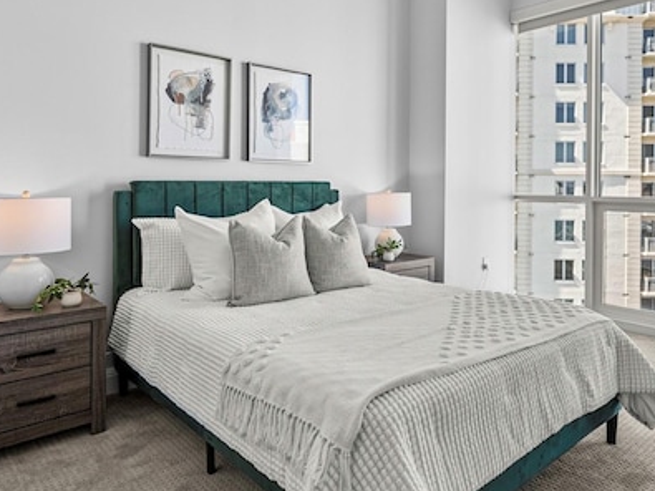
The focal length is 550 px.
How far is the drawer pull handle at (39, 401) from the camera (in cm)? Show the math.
Opposite edges: (15, 404), (58, 395)
True size ≈ 18.6 cm
Size in the image = √((58 - 15)² + (404 - 395)²) = 44 px
Depth = focal length · true size / size in the image = 550 · 18.6 / 44 = 232.5 cm
